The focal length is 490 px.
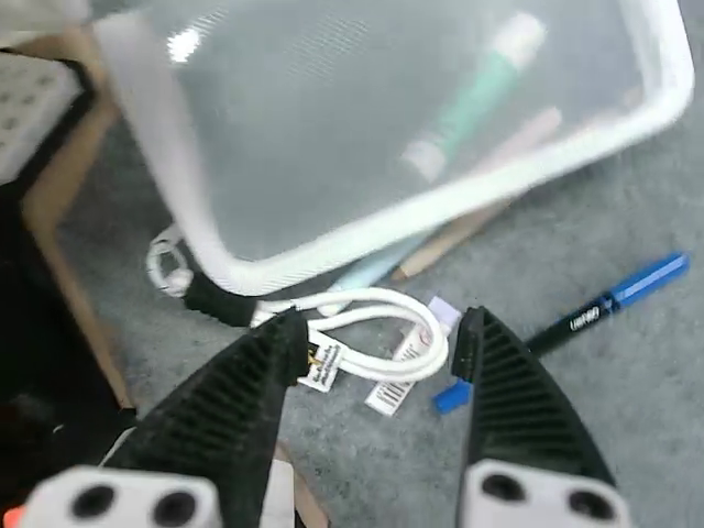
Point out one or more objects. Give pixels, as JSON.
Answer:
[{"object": "white cord", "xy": [363, 298]}]

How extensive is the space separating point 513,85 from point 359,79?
0.233ft

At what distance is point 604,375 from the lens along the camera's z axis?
252 millimetres

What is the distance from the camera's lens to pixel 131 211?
22.1 centimetres

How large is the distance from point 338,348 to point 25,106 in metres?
0.164

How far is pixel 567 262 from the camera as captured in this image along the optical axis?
0.242 m

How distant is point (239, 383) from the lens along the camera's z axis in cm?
10.3

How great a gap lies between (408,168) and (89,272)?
0.151 metres

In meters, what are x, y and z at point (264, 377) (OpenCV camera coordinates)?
(-0.021, 0.024, 0.107)

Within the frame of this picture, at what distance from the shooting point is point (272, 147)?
0.728 ft

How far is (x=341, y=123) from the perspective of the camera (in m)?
0.223

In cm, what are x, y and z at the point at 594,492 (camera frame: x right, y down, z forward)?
(3.4, 3.3, 7.3)

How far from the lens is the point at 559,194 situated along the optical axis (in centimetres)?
23.7

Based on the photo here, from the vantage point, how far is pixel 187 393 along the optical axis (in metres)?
0.097

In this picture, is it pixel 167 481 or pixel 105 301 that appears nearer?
pixel 167 481

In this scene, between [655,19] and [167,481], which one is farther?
[655,19]
